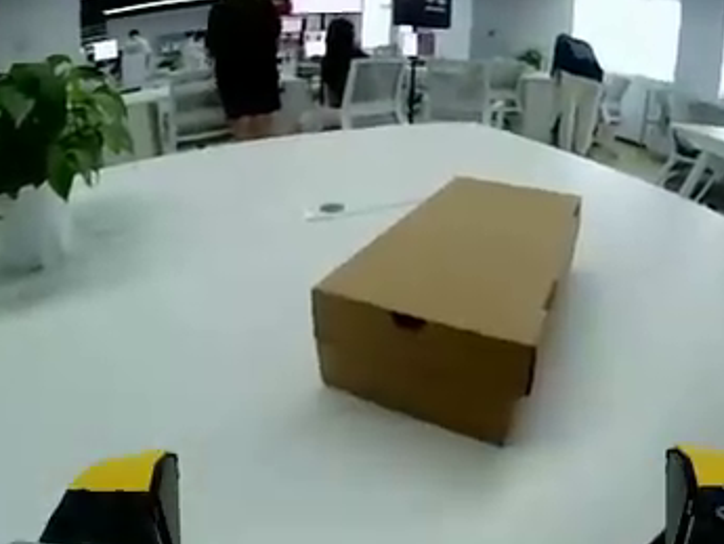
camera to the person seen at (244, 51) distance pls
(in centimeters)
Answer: I'd say 258.6 cm.
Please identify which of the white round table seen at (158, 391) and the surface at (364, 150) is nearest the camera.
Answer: The closer one is the white round table seen at (158, 391).
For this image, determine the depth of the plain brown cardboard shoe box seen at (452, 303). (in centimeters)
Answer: About 28.0 cm from the camera.
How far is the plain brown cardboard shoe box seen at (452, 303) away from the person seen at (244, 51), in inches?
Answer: Around 112.3 in, point to point.
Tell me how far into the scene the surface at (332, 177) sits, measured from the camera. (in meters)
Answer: 0.835 m, roughly.
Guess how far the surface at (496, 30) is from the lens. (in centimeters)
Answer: Somewhere near 601.5 cm.
